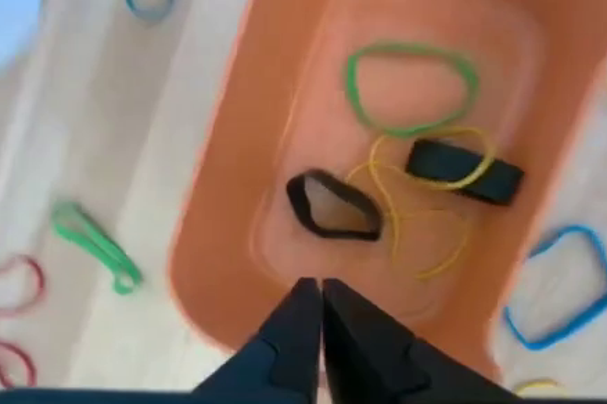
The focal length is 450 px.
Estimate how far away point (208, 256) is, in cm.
21.7
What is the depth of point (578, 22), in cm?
19.2
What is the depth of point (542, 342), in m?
0.23
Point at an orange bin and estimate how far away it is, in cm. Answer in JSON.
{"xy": [538, 21], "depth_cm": 21.6}
